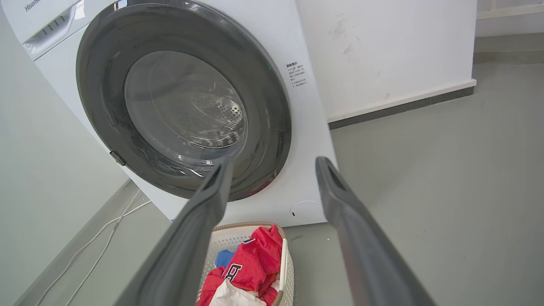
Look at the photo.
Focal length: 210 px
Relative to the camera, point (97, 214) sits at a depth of 1177 millimetres.
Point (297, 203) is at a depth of 623 millimetres.
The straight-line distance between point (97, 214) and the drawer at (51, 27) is 1124 millimetres.
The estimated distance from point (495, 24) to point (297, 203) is 1586 millimetres.
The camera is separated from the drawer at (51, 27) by 409 millimetres.
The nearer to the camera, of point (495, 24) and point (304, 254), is point (304, 254).
